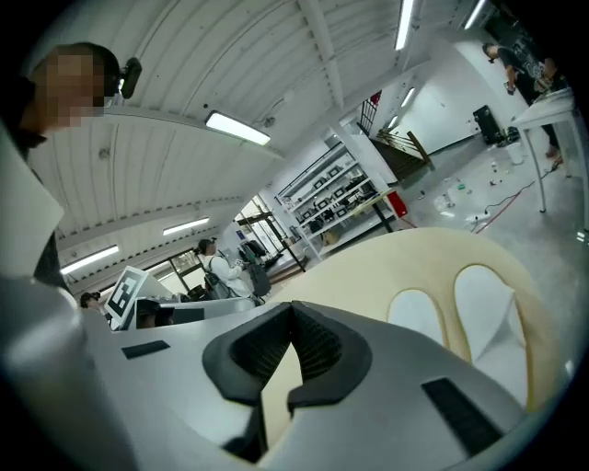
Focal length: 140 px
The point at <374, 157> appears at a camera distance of 3.94 meters.
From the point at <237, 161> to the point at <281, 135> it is 1.14 meters.
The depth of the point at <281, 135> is 2.78 meters.
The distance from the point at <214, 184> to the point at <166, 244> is 2.67 meters.
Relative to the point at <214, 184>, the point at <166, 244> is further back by 0.58 meters.
